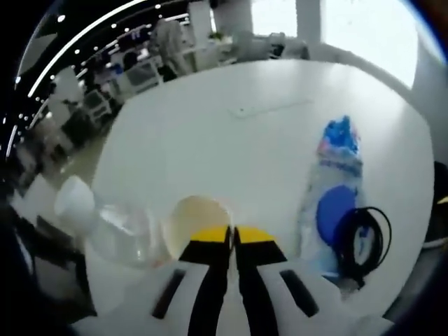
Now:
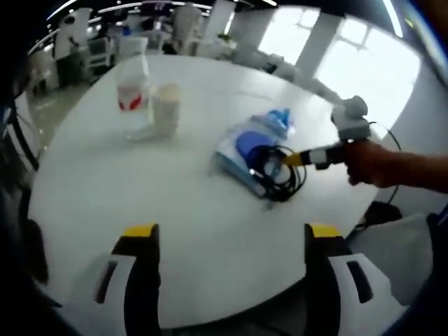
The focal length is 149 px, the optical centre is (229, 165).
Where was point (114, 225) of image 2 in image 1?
out of view
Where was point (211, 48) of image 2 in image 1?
[208, 51]
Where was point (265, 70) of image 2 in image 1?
[273, 54]
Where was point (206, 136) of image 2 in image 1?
[275, 227]
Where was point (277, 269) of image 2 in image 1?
out of view
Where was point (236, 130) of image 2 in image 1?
[310, 201]
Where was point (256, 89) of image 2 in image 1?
[290, 91]
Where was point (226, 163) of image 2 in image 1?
hidden
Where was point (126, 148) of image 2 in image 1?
hidden
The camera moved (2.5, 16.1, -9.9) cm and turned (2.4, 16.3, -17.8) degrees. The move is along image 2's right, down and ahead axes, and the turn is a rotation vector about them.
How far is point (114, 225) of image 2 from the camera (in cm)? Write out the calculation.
Same point in image 1: out of view, so can't triangulate
Estimated depth ≈ 13.2 cm
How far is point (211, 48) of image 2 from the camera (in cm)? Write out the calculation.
Same point in image 1: (208, 51)
Lens distortion: too large to triangulate
Estimated depth ≈ 219.6 cm
